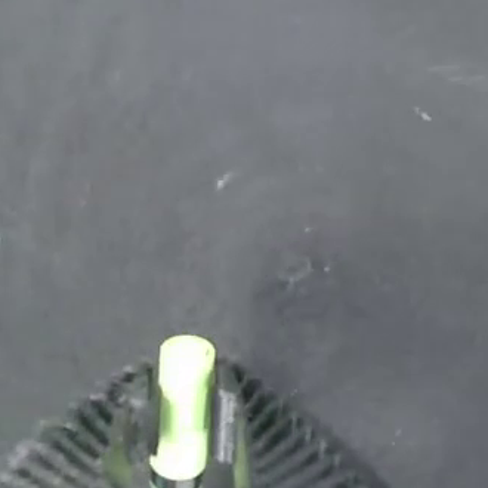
In the real world, the longest dimension of the green cap is about 2.9cm.
